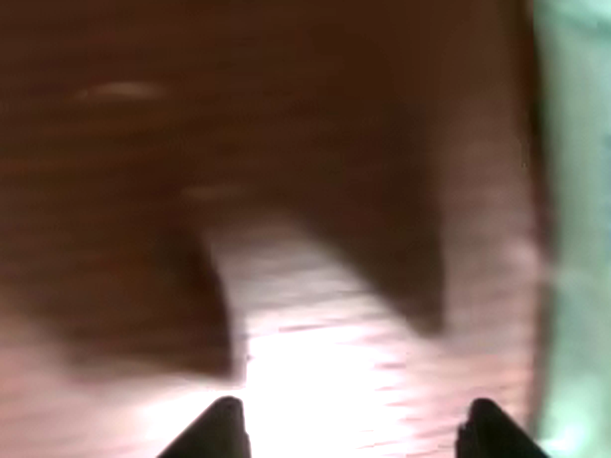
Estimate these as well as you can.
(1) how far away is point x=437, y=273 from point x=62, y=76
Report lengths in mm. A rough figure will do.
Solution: 61
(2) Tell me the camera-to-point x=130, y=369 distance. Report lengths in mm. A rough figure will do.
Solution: 104
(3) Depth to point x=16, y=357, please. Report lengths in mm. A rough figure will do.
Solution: 101
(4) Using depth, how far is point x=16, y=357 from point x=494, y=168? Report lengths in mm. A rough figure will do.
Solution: 78
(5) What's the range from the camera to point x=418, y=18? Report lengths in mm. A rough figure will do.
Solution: 87
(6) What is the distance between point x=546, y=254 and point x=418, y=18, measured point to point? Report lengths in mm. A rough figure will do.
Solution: 43
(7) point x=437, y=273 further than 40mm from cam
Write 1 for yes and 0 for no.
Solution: 1
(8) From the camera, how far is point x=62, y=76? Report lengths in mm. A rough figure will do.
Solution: 86
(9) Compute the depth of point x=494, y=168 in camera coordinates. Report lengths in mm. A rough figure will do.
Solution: 96
